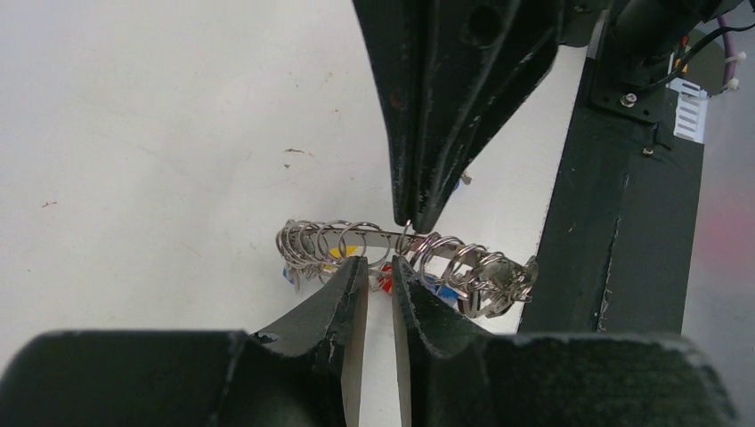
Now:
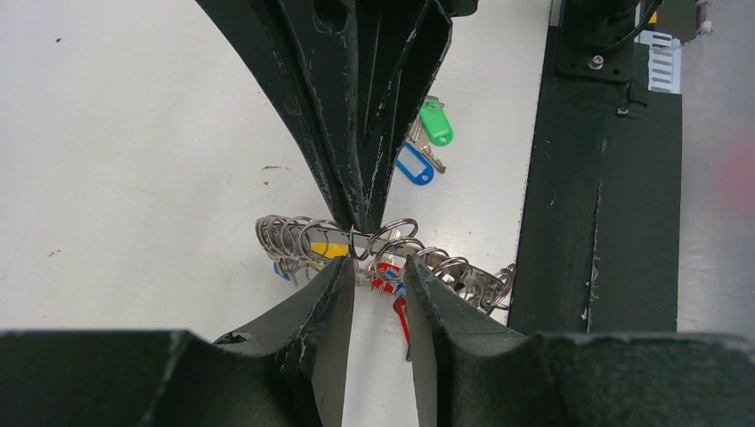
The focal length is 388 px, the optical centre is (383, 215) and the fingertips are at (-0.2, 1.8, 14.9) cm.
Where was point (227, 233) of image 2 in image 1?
[239, 211]
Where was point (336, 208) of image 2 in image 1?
[403, 204]
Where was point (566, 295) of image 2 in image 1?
[574, 322]
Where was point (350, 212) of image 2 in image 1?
[414, 211]
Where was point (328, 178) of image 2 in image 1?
[406, 174]
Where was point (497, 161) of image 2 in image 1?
[522, 181]
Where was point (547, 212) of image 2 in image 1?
[564, 238]
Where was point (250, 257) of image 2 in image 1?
[260, 240]
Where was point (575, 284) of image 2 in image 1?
[584, 312]
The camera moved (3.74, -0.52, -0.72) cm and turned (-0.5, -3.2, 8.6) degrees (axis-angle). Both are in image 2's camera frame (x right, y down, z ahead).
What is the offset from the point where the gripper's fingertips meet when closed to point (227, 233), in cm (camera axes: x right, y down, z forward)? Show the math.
Same point in image 1: (239, 211)
Lens distortion: small
Without the rotation = (239, 211) rotated by (0.5, 3.2, -8.6) degrees = (264, 227)
Disparity in x = 264 - 227 = 37 px
Pixels from centre = 264 - 383 = -119 px
Depth = (focal length * move right - pixels from centre * move ahead) / disparity = (388 * 3.74 - (-119) * (-0.72)) / 37 = (1451.12 - 85.68) / 37 = 1365.44 / 37 = 36.9 cm
Right of the camera = (x - centre x) * depth / focal length = (227 - 383) * 36.9 / 388 = -14.8 cm
Down from the camera = (y - centre y) * depth / focal length = (233 - 215) * 36.9 / 388 = 1.7 cm
From the fingertips = (right, down, depth) - fingertips = (-14.8, 1.7, 36.9) - (-0.2, 1.8, 14.9) = (-14.6, -0.1, 22.0) cm
Between the fingers? no
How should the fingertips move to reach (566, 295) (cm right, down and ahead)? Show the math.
Same point in image 1: (574, 322)
Lens distortion: small
Without the rotation = (574, 322) rotated by (0.5, 3.2, -8.6) degrees = (615, 289)
Disparity in x = 615 - 566 = 49 px
Pixels from centre = 615 - 383 = 232 px
Depth = (focal length * move right - pixels from centre * move ahead) / disparity = (388 * 3.74 - 232 * (-0.72)) / 49 = (1451.12 - (-167.04)) / 49 = 1618.16 / 49 = 33.0 cm
Right of the camera ≈ 15.8 cm
Down from the camera ≈ 6.9 cm
From the fingertips = (right, down, depth) - fingertips = (15.8, 6.9, 33.0) - (-0.2, 1.8, 14.9) = (16.0, 5.1, 18.1) cm
Between the fingers? no
